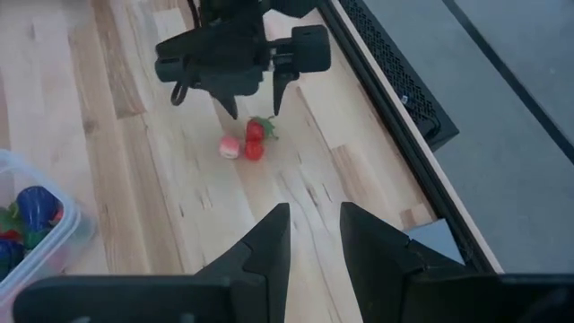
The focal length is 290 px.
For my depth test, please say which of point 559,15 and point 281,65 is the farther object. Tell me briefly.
Point 559,15 is the more distant one.
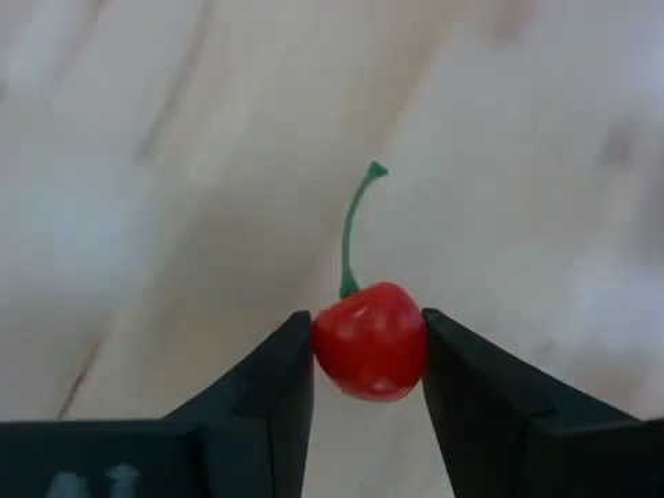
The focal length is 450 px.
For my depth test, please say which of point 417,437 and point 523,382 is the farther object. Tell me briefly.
Point 417,437 is the more distant one.
